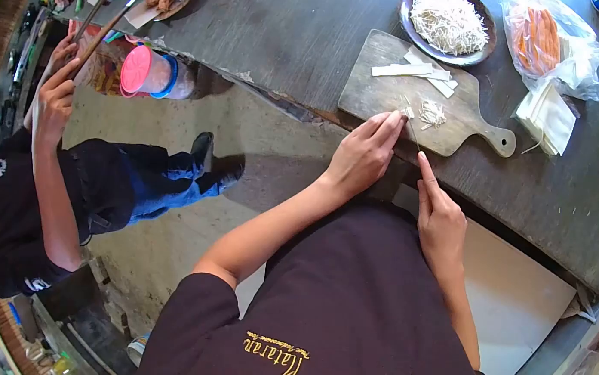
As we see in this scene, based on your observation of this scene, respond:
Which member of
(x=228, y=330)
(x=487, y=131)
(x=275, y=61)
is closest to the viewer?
(x=228, y=330)

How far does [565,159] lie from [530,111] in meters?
0.16

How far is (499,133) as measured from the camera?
35.4cm

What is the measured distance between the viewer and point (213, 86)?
1.49 m

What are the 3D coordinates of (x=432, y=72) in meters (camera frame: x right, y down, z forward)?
(0.214, -0.194, 0.369)

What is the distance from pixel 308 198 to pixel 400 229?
153 mm

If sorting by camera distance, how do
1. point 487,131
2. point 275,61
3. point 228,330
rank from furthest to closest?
point 275,61
point 487,131
point 228,330

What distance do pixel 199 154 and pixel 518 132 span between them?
1.53m

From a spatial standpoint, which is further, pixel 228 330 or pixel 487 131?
pixel 487 131

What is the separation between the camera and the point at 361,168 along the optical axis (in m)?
0.38

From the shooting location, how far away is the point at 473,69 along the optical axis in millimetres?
364

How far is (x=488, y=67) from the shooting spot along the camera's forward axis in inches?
13.93

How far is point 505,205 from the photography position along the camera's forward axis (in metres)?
0.38

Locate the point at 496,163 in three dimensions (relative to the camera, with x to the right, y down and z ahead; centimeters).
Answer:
(34.5, -4.4, 37.2)

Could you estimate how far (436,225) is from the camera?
1.068ft

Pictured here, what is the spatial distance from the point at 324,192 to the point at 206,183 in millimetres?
1227

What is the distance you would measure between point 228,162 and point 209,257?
3.892 feet

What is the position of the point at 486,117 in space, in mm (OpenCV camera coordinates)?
(329, -130, 374)

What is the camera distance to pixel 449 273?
1.044ft

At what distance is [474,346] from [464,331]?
5.6cm

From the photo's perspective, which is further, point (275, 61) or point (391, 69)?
point (275, 61)

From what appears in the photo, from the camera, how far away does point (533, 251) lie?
456mm
